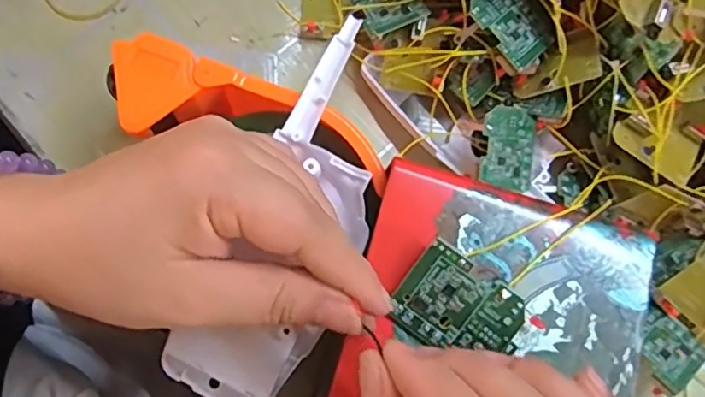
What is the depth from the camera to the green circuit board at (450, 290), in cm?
21.8
